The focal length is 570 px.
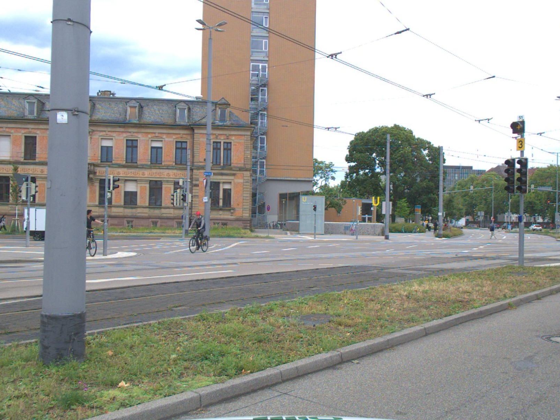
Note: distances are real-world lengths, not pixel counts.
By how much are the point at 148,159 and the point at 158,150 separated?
6.41 metres

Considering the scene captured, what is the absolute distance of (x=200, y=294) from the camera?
10941 millimetres

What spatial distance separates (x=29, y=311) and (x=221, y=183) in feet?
170

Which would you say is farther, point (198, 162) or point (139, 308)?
point (198, 162)

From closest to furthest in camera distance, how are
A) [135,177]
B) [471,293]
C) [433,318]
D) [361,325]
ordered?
1. [361,325]
2. [433,318]
3. [471,293]
4. [135,177]

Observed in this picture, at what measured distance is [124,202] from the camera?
59.9 m

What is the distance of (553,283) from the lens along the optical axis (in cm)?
1309

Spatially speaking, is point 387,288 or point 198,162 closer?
point 387,288

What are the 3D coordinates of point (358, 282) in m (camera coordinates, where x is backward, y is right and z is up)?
(-13.74, 1.91, -1.67)

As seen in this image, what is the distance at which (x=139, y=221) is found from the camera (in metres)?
59.8

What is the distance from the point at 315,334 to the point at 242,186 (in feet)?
177

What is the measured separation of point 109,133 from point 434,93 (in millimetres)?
46757

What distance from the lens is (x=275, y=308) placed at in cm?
864

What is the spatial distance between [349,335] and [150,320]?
2671mm

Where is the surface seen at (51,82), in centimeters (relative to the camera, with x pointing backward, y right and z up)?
(-497, -203, 108)

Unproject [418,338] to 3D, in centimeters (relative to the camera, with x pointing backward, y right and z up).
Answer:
(-717, 174, -155)

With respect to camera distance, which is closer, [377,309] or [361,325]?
[361,325]

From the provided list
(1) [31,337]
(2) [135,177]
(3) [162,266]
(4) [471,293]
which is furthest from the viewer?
(2) [135,177]

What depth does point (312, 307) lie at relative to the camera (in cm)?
885

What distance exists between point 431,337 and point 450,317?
3.45 feet

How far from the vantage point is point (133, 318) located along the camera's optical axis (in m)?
8.08

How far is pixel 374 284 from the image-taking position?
480 inches

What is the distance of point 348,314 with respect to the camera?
27.0 feet
